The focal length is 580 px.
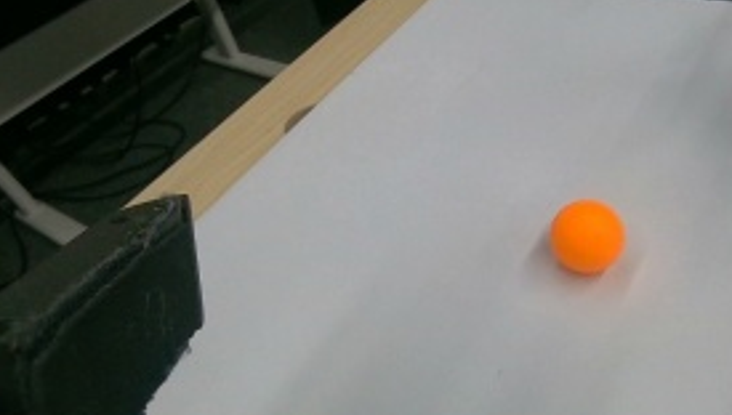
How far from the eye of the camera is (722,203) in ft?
1.075

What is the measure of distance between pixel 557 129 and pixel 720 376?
0.201m

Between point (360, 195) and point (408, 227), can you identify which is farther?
point (360, 195)

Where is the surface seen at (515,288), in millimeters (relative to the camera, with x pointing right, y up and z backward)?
(86, -46, -327)

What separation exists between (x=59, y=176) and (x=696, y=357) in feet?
5.868

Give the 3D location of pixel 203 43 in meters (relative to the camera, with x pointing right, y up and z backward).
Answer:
(-0.567, 0.581, -2.088)

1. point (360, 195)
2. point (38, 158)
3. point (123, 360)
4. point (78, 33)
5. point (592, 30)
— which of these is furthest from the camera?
point (38, 158)

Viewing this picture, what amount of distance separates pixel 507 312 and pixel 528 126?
0.158 m

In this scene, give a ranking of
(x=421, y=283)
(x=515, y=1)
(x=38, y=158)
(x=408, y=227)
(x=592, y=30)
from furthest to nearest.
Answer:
(x=38, y=158) → (x=515, y=1) → (x=592, y=30) → (x=408, y=227) → (x=421, y=283)

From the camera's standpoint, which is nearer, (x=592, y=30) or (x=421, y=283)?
(x=421, y=283)

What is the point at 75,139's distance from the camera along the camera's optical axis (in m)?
1.854

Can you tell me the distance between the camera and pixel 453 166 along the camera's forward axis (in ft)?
1.336

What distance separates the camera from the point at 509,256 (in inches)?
13.49

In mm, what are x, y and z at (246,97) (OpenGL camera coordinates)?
(-358, 338, -1792)

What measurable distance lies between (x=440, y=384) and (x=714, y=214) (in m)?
0.192

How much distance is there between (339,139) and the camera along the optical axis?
458 mm

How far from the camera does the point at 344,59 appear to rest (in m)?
0.567

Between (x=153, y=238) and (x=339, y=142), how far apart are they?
38.2 centimetres

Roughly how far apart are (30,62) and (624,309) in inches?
65.52

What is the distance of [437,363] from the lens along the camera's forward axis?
30.9cm

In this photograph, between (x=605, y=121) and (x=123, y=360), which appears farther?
(x=605, y=121)

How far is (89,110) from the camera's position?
195.1 centimetres

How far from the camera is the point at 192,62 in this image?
6.605 ft
